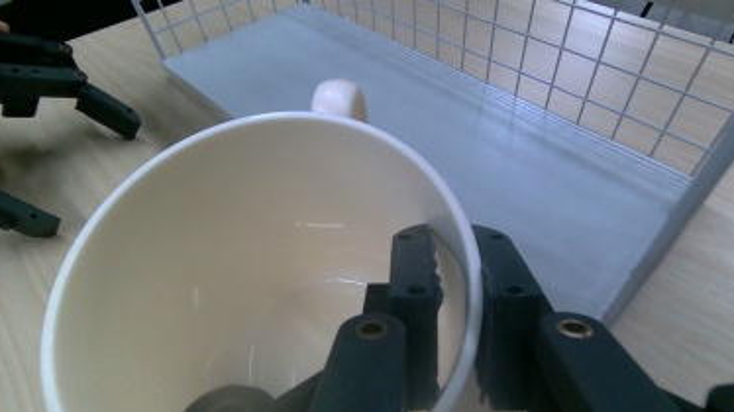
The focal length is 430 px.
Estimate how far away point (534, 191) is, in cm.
24.8
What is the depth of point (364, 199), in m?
0.159
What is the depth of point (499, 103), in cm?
30.6
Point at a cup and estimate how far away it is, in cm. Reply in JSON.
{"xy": [228, 252], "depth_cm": 16.3}
